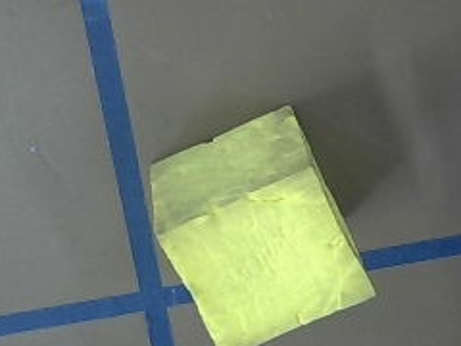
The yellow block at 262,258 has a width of 61 mm.
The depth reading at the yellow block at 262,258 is 311 mm.
